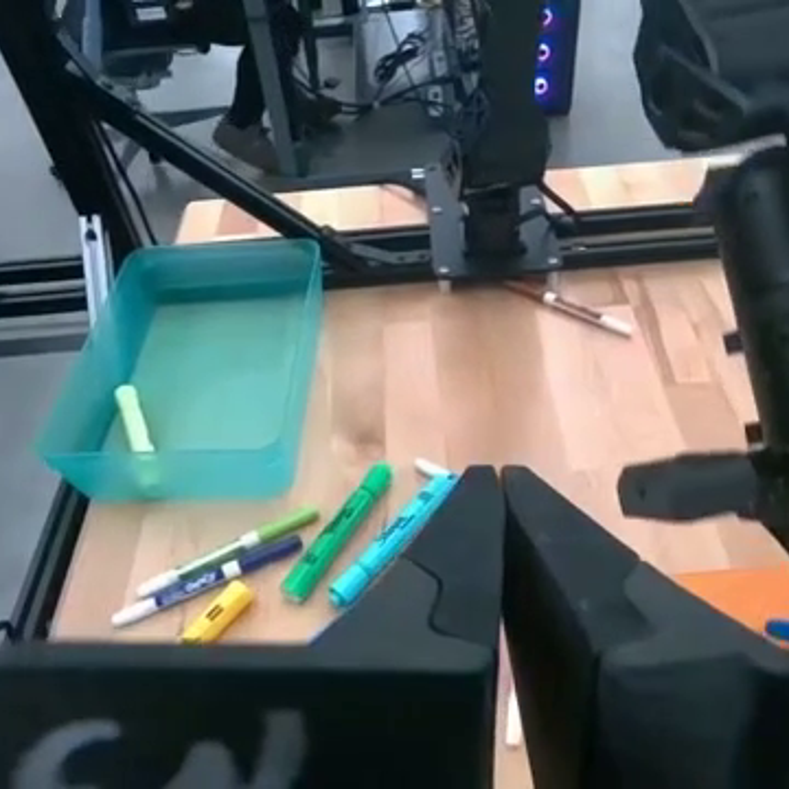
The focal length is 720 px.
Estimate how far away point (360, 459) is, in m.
0.573
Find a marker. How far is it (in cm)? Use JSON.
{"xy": [305, 573], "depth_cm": 48.7}
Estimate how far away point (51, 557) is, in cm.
52.9
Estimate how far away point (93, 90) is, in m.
0.579
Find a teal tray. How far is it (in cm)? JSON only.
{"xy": [202, 336], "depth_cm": 68.6}
